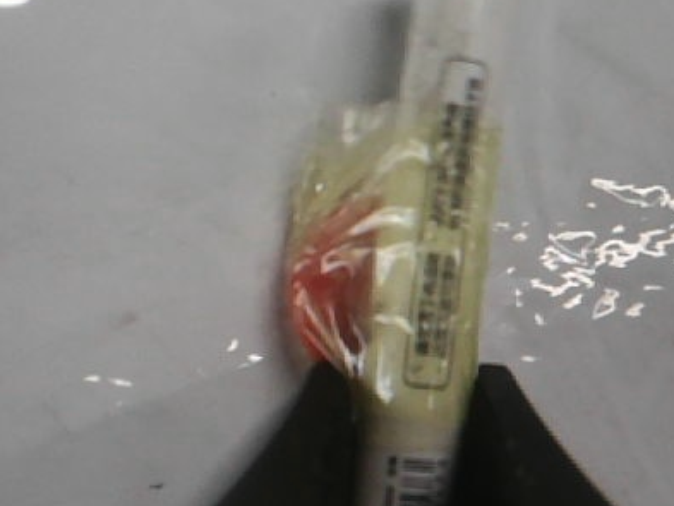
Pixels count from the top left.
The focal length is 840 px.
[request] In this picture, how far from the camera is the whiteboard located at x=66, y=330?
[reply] Approximately 4.3 inches
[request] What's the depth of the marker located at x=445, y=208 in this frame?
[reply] Approximately 4.0 inches
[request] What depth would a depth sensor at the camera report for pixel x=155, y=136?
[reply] Approximately 4.4 inches
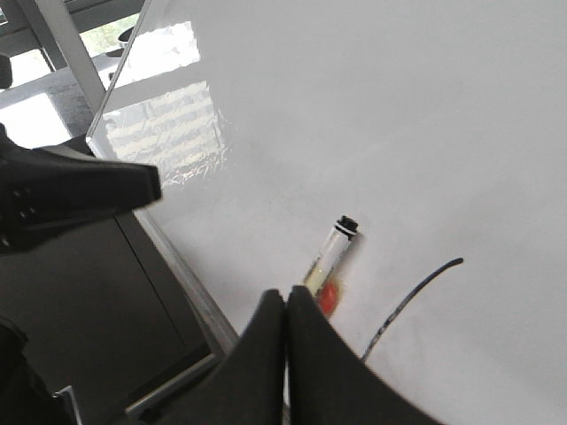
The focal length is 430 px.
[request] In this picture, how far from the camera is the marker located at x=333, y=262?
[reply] Approximately 12.5 inches
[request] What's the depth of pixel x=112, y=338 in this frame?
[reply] Approximately 44.5 inches
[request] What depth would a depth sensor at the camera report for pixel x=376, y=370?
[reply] Approximately 10.6 inches
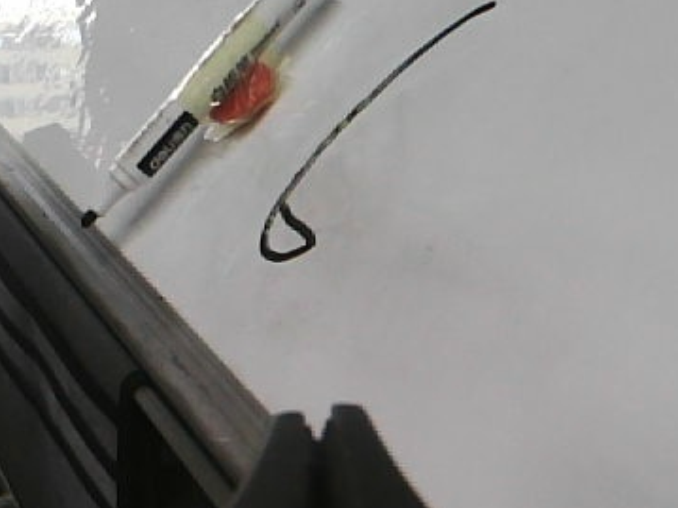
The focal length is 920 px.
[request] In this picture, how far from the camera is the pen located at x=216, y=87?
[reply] Approximately 14.0 inches
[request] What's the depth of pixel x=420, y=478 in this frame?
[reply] Approximately 9.8 inches
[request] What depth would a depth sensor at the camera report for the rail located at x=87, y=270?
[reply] Approximately 14.0 inches
